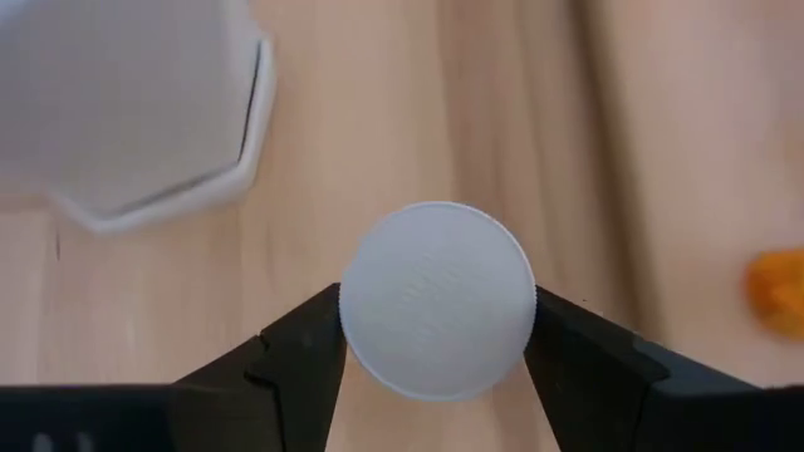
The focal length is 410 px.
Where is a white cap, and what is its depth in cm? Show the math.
Pixel: (440, 286)
Endpoints: (437, 202), (437, 399)
Size in pixels = 399 - 202 = 197 px
True size ~ 4.6 cm
Depth = focal length * true size / size in pixels = 410 * 4.6 / 197 = 9.6 cm
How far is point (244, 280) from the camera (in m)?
0.200
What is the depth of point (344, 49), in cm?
22.7
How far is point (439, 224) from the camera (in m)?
0.099
